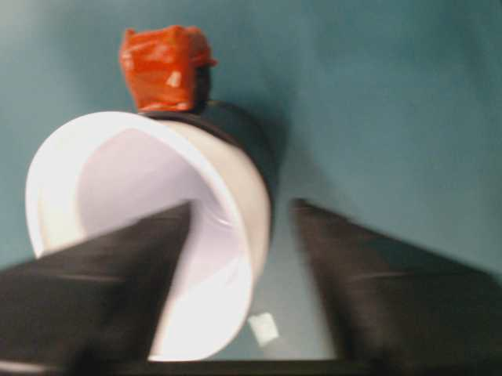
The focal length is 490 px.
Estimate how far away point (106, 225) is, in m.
0.182
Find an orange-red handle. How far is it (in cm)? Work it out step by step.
Location: (165, 66)
Edge pixels: (165, 111), (169, 26)
Size in pixels = √((169 - 165)² + (111 - 26)²) = 85 px
Physical size ≈ 2.6 cm
Depth = focal length · physical size / size in pixels = 490 · 2.6 / 85 = 15.0 cm
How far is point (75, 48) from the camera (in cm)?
21.9
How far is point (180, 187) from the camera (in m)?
0.208
